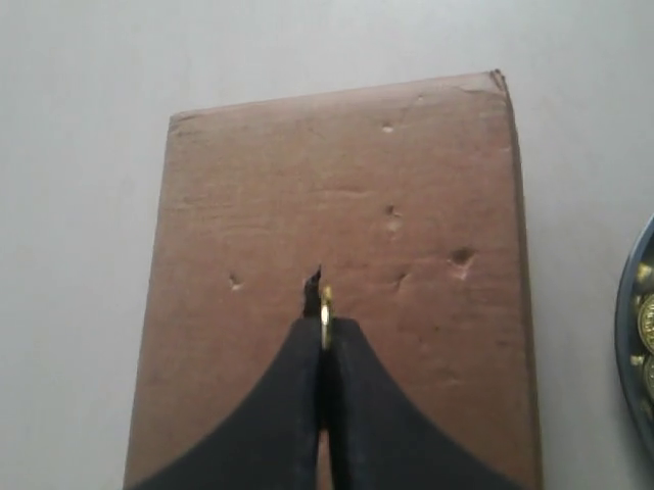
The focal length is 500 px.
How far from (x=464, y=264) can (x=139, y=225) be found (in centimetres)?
24.2

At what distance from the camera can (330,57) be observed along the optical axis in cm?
31.5

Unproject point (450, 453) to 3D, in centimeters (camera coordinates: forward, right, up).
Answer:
(6.7, 1.7, -3.1)

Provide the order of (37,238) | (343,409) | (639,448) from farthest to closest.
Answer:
(37,238)
(639,448)
(343,409)

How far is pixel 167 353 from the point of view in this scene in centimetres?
18.3

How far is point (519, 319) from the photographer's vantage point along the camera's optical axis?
14.7 centimetres

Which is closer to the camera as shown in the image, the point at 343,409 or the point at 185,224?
the point at 343,409

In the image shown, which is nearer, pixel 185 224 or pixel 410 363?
pixel 410 363

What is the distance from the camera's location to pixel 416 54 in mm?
296

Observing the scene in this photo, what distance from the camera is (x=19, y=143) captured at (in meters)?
0.39

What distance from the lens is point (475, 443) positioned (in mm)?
143

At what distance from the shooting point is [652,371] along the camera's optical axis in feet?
0.70

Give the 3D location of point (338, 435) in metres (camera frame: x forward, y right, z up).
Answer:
(0.088, 0.002, -0.037)

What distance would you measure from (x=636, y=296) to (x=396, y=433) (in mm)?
191

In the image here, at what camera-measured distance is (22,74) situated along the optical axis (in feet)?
1.34

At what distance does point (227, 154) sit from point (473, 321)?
0.11 meters

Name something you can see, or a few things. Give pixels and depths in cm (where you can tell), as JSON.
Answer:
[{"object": "gold coin", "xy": [327, 307]}, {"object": "brown cardboard box", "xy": [337, 265], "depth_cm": 16.9}]
